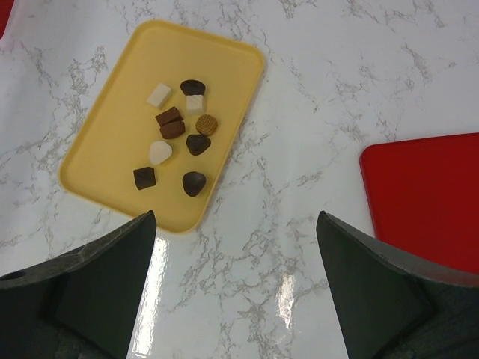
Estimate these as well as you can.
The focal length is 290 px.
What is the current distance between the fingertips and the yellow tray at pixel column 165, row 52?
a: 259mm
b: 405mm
b
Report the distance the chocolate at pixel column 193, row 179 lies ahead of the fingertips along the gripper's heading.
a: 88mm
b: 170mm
b
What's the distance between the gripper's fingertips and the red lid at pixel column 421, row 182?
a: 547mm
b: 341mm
b
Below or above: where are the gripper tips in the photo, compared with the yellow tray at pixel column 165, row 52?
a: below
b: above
a
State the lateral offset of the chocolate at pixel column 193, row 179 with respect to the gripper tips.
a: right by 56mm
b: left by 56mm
b
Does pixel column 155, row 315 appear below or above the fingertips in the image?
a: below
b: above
a
